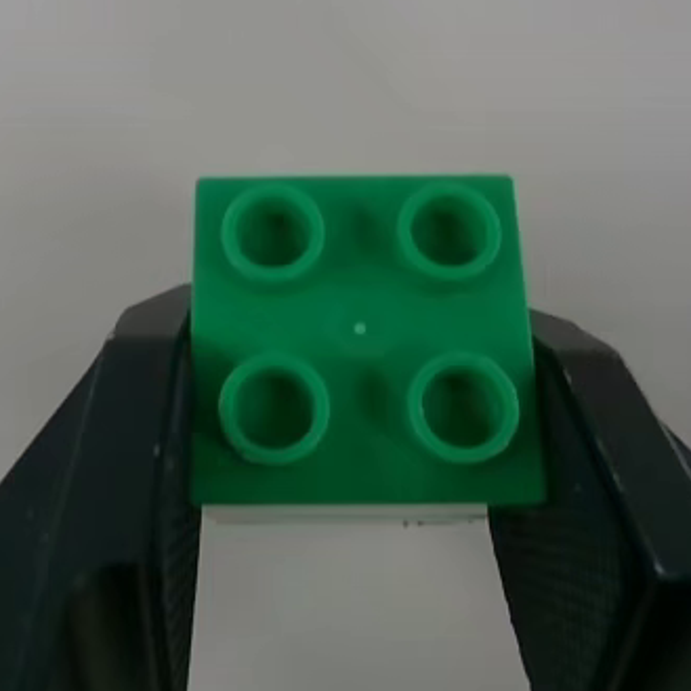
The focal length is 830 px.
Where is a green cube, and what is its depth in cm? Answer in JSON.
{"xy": [362, 343], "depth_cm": 7.8}
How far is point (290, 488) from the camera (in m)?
0.075
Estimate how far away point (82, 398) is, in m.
0.070
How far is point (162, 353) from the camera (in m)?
0.073
